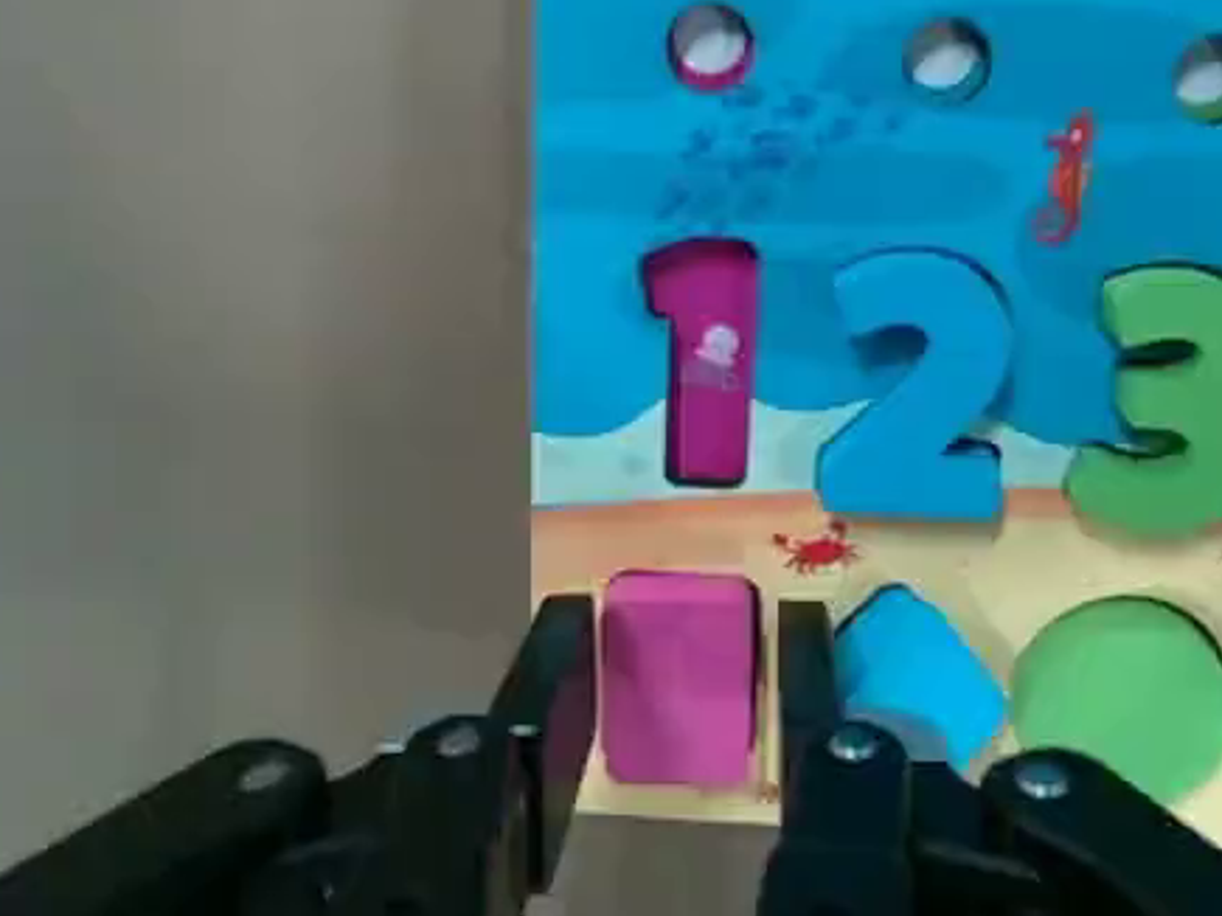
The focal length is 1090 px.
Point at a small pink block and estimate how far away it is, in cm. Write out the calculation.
Position in the image: (678, 630)
Edge pixels: (675, 782), (681, 574)
Apparent size = √((681 - 675)² + (782 - 574)²) = 208 px
Actual size ≈ 3.3 cm
Distance = focal length · actual size / apparent size = 1090 · 3.3 / 208 = 17.3 cm
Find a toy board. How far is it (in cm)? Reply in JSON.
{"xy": [1091, 63], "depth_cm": 14.9}
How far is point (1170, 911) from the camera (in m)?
0.084
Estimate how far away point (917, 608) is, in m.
0.165
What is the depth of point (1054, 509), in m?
0.164
